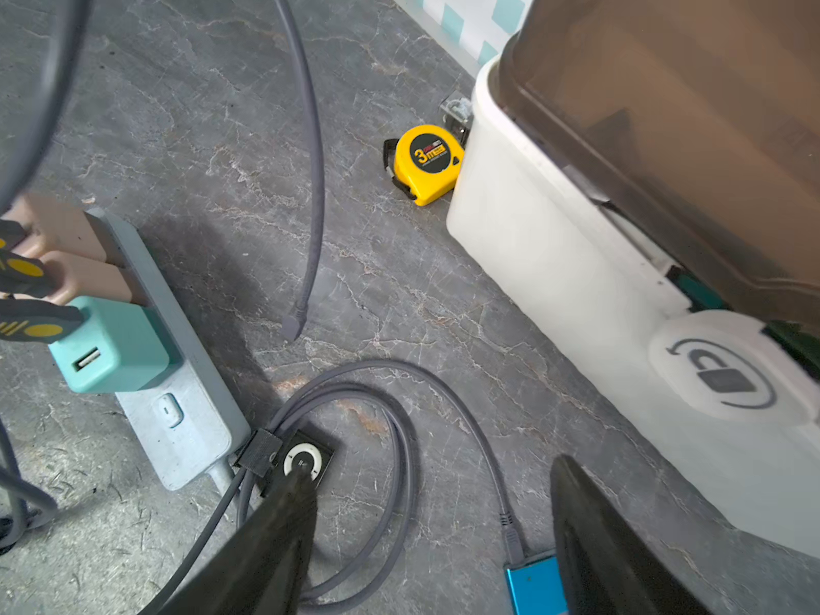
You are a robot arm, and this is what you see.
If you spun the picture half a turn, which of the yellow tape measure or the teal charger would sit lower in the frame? The yellow tape measure.
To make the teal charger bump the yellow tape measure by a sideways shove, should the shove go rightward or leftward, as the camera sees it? Rightward.
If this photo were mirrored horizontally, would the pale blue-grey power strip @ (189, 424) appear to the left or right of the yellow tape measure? Right.
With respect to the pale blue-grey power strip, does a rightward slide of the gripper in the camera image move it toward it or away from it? Away from it.
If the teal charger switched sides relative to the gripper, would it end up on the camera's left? No.
